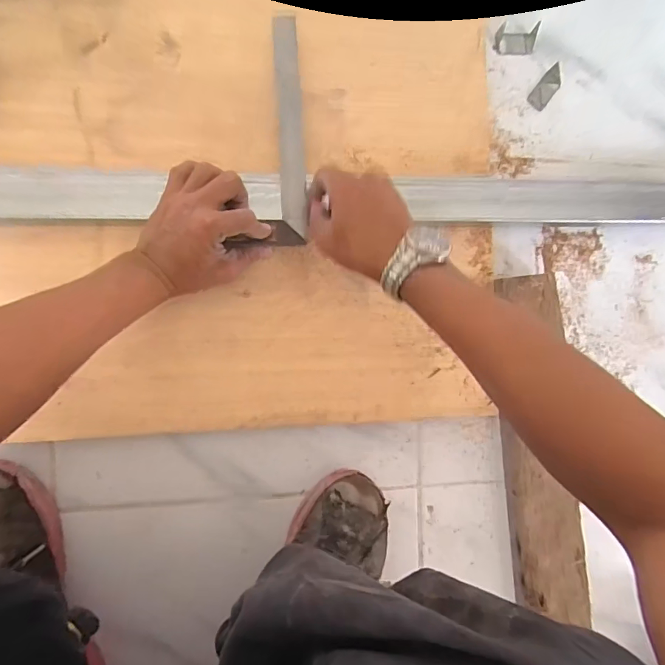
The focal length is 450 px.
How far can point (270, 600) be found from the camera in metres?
0.32

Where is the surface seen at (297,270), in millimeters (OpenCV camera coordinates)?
(-39, -69, 503)

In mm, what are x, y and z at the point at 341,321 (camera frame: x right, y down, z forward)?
(10, -13, 512)

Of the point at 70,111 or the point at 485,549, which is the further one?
the point at 485,549

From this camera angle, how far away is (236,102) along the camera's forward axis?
49.9cm

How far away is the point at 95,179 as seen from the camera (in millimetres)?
456

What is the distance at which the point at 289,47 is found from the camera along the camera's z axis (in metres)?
0.48

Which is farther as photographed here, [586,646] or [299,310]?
[299,310]

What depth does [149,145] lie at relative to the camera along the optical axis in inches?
19.08

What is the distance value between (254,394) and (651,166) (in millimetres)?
571

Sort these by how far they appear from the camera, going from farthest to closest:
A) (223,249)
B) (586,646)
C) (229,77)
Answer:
(229,77), (223,249), (586,646)

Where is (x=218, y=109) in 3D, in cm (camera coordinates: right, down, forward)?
(-12.6, -24.6, 49.8)

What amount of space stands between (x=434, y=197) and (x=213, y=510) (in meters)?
0.42

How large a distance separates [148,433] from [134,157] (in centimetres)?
29.3

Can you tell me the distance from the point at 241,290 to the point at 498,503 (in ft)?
1.31

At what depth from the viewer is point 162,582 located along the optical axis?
48.9 cm

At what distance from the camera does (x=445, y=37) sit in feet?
1.77

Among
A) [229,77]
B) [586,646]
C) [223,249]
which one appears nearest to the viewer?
[586,646]

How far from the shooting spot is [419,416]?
0.52 m

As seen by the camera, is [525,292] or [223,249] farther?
[525,292]

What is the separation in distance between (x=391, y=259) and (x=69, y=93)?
391 mm

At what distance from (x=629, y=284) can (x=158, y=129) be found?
59.9 cm

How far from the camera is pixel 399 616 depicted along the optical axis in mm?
226
